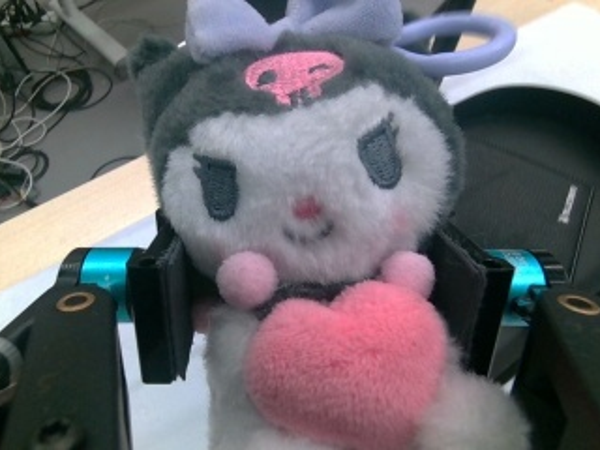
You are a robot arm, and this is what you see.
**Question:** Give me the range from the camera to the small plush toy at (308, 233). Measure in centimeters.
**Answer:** 8 cm

